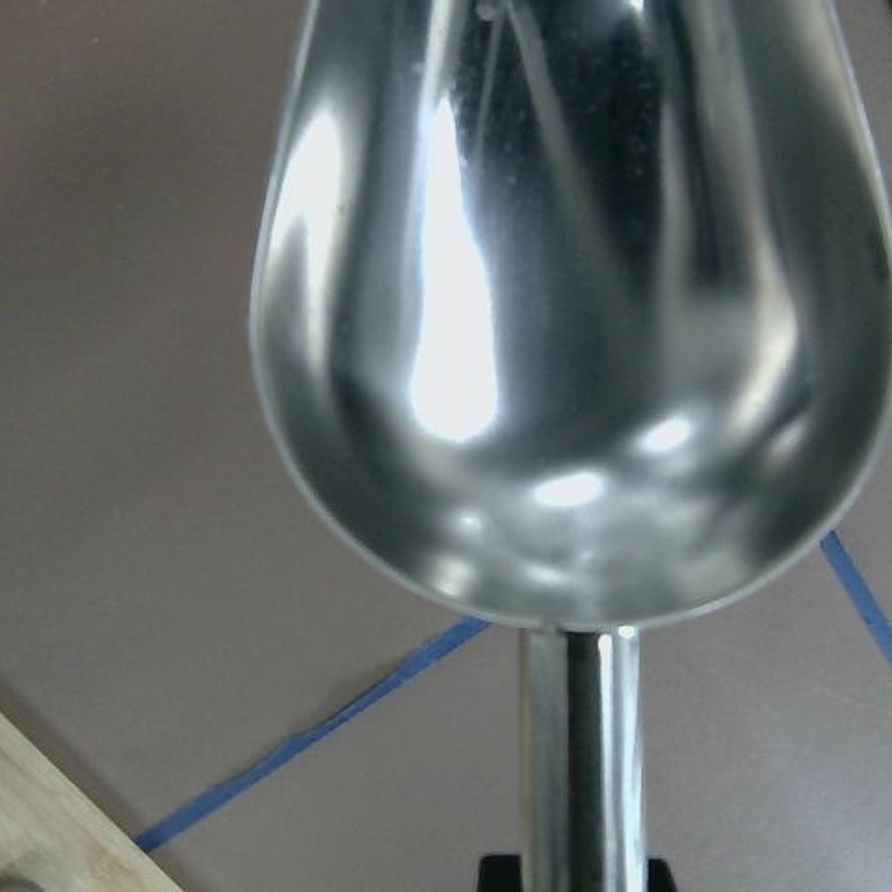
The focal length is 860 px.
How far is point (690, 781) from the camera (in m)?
0.42
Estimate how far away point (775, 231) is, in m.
0.14
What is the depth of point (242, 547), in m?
0.37
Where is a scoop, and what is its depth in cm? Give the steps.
Position in the image: (577, 283)
Endpoints: (279, 446), (876, 446)
Span in pixels = 876 - 279 = 597 px
Physical span ~ 9.3 cm
Depth = focal length * physical span / span in pixels = 860 * 9.3 / 597 = 13.4 cm
